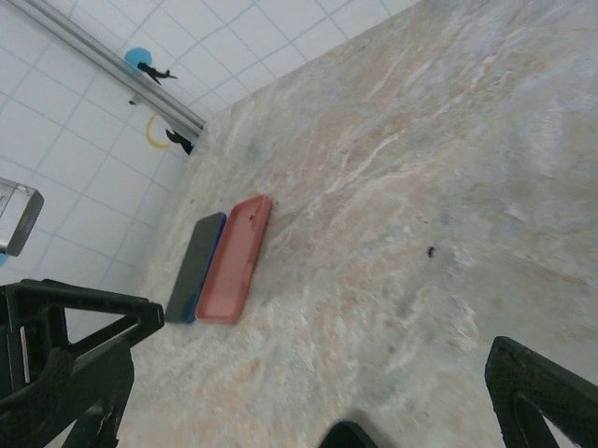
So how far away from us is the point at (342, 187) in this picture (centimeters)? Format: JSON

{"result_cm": 35.1}

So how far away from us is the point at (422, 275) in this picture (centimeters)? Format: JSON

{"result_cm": 24.7}

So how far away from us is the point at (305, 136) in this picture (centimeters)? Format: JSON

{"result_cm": 44.5}

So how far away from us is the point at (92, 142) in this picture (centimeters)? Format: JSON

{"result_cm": 66.6}

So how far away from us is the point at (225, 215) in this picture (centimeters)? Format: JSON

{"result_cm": 47.3}

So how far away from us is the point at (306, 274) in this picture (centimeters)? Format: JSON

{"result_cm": 32.7}

